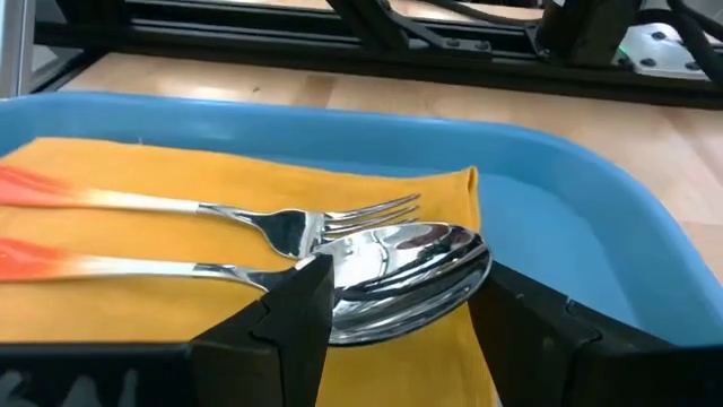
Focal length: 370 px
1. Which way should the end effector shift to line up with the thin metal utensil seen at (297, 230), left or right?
left
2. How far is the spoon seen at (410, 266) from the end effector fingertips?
approx. 0.4 centimeters
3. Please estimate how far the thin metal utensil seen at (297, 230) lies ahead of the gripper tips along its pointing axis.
approx. 4.7 centimeters
